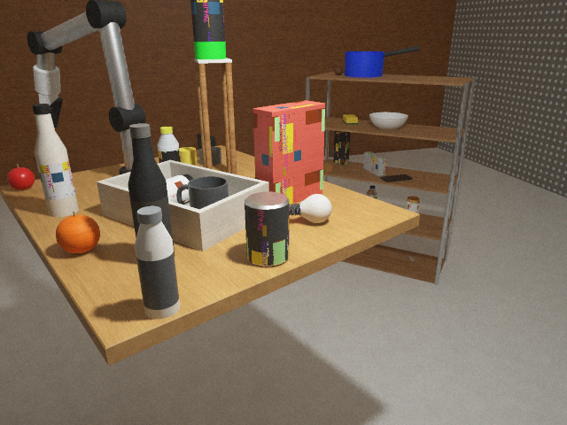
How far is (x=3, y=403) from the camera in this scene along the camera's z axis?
157.6cm

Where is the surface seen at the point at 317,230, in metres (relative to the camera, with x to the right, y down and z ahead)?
(0.067, 0.036, 0.858)

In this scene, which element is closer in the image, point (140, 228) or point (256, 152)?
point (140, 228)

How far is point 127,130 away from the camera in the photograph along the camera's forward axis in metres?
1.080

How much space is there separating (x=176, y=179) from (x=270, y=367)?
3.475ft

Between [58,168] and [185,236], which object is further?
[58,168]

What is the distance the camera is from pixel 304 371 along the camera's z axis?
1714 mm

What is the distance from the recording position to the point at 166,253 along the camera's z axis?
22.46 inches

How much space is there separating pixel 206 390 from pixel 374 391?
2.050 feet

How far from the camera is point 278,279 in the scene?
2.326ft

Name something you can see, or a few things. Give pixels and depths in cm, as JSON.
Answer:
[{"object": "can", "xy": [267, 228], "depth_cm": 69.6}, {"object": "box", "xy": [291, 148], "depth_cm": 93.5}, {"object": "bottle", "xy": [53, 166], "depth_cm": 88.7}, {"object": "bulb", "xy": [313, 208], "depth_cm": 85.7}]

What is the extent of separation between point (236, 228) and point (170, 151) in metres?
0.380

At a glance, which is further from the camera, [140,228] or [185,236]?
[185,236]

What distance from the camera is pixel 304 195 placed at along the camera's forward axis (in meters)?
1.007

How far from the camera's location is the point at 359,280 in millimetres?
2336

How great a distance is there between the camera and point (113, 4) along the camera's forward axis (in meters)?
1.000

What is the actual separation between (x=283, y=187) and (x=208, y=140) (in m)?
0.277

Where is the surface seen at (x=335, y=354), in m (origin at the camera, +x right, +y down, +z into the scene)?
(0.215, 0.589, 1.802)
